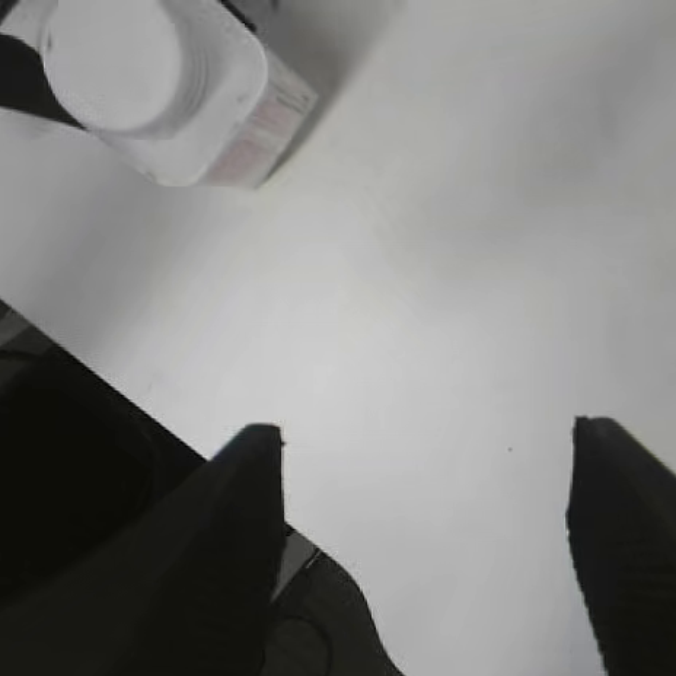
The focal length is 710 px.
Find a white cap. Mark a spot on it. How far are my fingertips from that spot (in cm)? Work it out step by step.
Where the fingertips would meet: pixel (427, 473), depth: about 12.1 cm
White cap: pixel (121, 64), depth: about 19.2 cm
Forward = object depth - fingertip depth = 19.2 - 12.1 = 7.1 cm
Right of the fingertips: about -8.2 cm
Down from the fingertips: about -9.4 cm
Straight-line distance = sqrt(forward^2 + right^2 + down^2) = sqrt(7.1^2 + (-8.2)^2 + (-9.4)^2) = 14.4 cm
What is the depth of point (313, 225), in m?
0.322
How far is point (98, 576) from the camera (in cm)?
7.6
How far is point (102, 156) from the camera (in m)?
0.321
